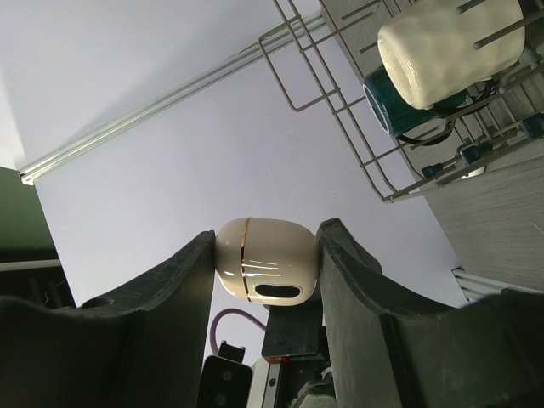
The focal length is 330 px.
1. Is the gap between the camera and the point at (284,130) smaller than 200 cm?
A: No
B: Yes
B
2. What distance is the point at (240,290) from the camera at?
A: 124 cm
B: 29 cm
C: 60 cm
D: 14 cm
D
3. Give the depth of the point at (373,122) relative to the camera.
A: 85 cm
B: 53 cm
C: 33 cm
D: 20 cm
A
